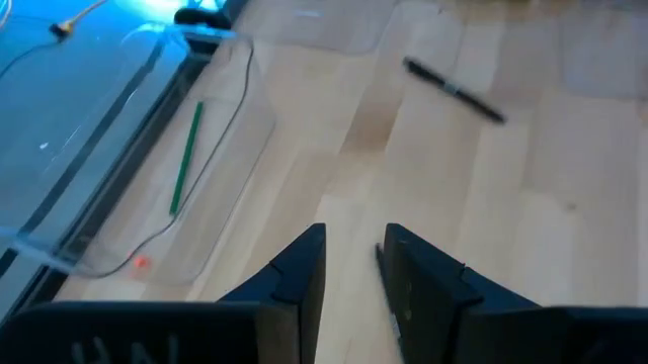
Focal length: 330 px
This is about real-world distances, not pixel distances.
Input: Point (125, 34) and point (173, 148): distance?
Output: 11.1 inches.
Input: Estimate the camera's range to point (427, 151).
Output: 14.0 inches.
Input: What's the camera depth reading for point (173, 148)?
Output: 16.4 inches.
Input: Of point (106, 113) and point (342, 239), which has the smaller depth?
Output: Point (342, 239).
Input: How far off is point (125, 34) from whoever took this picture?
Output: 21.4 inches.
